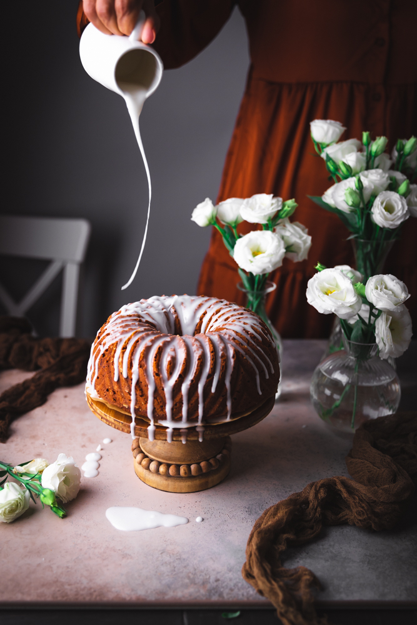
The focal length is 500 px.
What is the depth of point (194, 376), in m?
0.829
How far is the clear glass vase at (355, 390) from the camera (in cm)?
105.8
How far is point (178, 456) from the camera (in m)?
0.921
